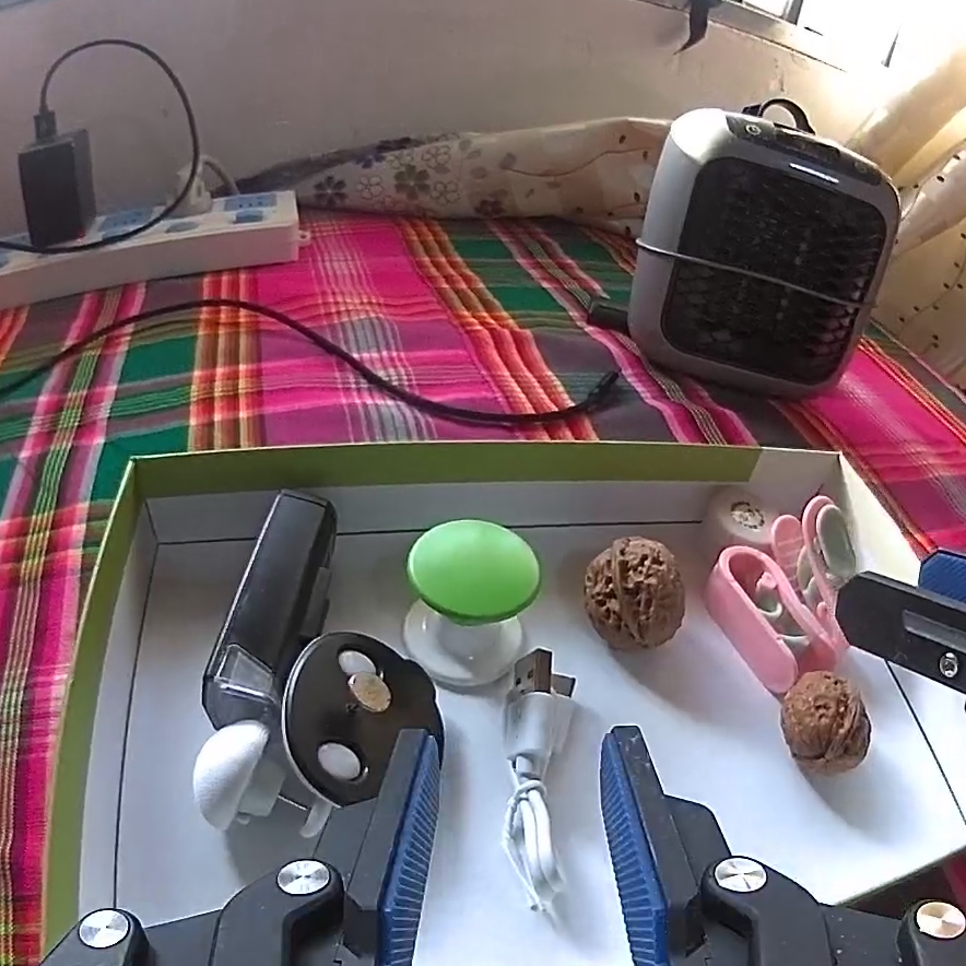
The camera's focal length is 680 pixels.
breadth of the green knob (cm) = 3.3
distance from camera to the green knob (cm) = 16.6
